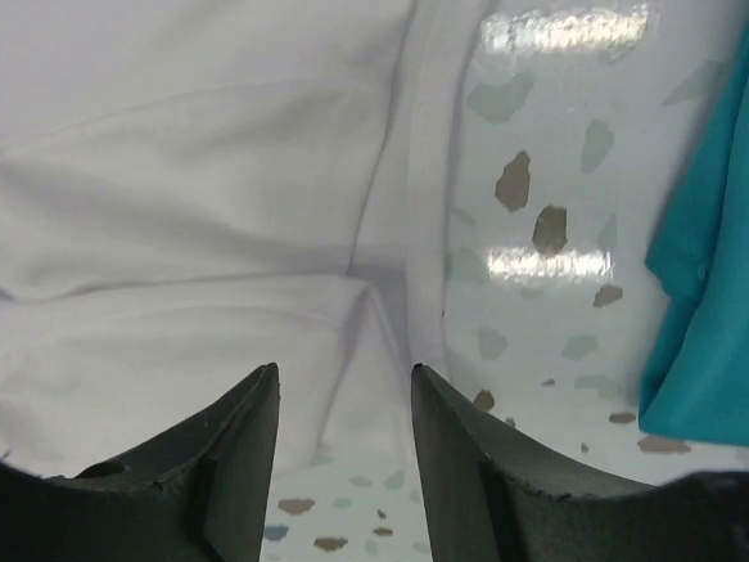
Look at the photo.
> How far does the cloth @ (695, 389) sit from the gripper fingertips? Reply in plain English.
Measured from the fingertips, the cloth @ (695, 389) is 12.9 cm away.
